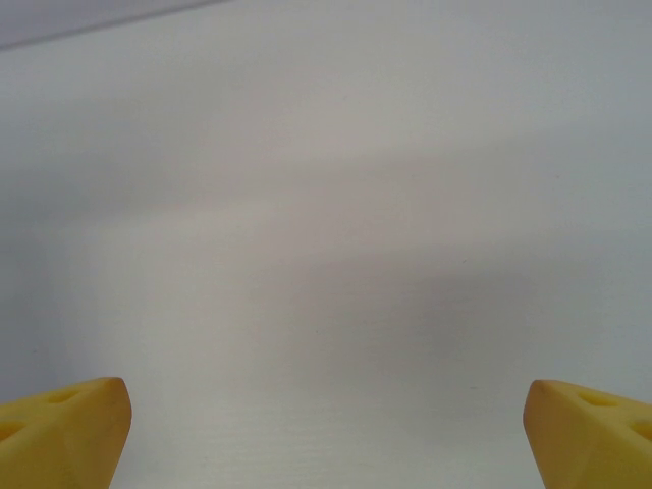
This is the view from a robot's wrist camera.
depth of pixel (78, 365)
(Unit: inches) 10.4 in
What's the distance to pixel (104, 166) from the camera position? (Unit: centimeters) 36.1 cm
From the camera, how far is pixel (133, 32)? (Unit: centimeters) 47.3 cm
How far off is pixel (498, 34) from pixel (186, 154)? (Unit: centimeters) 28.7 cm
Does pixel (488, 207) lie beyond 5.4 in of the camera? Yes
